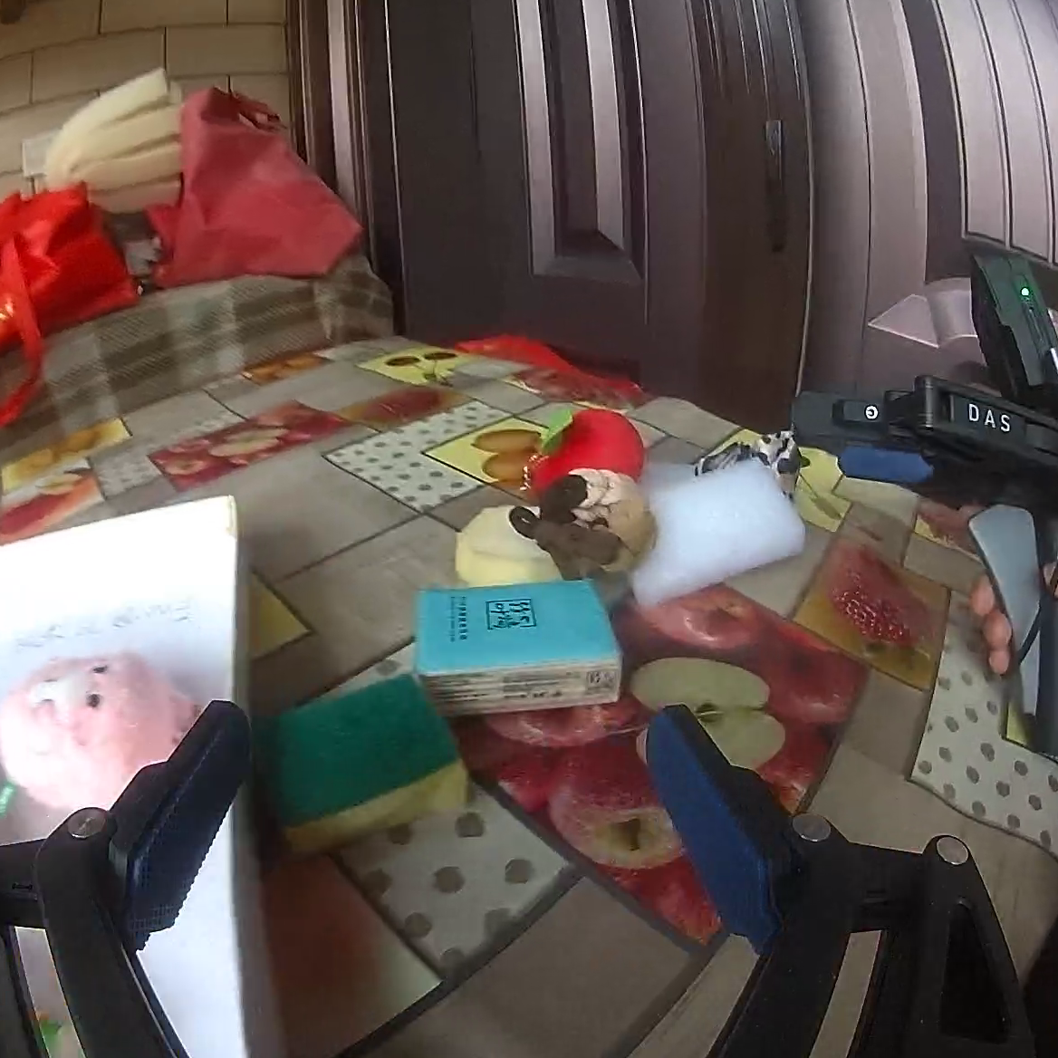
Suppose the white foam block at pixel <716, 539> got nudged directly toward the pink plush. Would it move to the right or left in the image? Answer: left
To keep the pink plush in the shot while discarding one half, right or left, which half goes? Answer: right
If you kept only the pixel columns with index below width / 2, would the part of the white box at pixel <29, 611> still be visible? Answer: yes
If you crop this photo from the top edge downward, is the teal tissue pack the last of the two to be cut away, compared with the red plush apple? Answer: yes
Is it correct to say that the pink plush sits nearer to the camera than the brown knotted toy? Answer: yes
